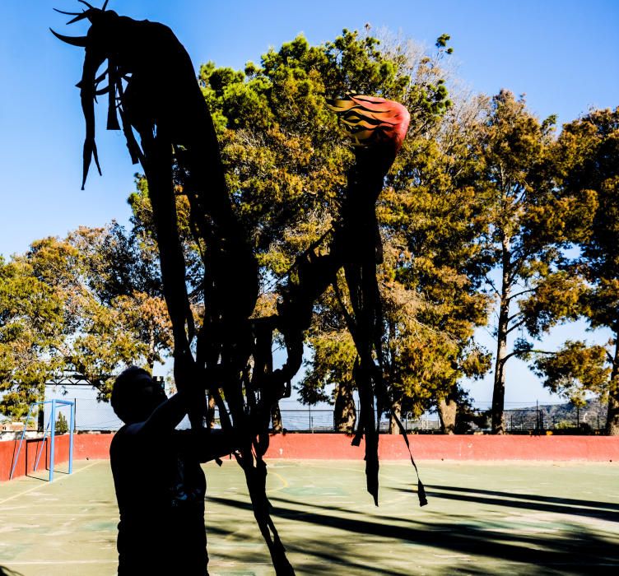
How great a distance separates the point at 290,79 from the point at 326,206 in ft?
14.9

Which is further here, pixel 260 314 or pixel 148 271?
pixel 148 271

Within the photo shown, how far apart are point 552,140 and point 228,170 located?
14.3 meters

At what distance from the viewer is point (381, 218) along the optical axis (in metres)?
22.9

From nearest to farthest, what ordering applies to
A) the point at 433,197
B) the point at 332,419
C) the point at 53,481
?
the point at 53,481 < the point at 433,197 < the point at 332,419

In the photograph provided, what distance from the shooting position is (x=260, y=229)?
81.6 feet

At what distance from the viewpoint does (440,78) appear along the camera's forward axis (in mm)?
26781

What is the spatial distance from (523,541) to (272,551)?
849cm

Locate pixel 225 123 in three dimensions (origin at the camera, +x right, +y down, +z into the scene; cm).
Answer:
(-312, -609, 2495)

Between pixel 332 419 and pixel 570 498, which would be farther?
pixel 332 419

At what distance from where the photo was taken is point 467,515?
1110 cm

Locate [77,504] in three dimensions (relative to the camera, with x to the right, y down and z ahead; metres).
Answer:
(-4.25, 3.96, 12.38)

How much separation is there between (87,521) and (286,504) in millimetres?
3686

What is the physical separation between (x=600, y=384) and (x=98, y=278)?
20.5 m

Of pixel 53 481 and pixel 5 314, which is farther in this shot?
pixel 5 314

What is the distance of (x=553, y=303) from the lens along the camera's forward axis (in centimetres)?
2608

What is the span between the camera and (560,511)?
1162 centimetres

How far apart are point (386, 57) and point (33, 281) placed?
16.1 meters

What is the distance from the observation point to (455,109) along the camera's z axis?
29.8 metres

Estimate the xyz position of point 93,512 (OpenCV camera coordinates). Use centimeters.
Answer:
(-364, 378, 1138)

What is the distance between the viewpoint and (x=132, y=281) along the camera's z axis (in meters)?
28.1

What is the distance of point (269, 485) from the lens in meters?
15.2

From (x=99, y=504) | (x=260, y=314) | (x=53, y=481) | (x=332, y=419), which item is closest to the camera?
(x=99, y=504)
